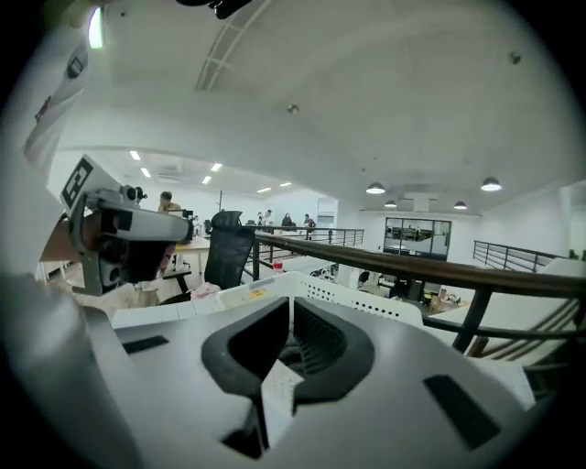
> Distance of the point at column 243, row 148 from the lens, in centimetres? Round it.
233 centimetres
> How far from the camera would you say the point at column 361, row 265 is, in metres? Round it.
0.52 metres
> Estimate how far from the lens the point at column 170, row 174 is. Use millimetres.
4526 millimetres
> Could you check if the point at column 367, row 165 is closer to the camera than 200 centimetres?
nope
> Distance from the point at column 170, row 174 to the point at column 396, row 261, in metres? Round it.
7.49 metres
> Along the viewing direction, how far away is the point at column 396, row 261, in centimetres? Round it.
42 centimetres
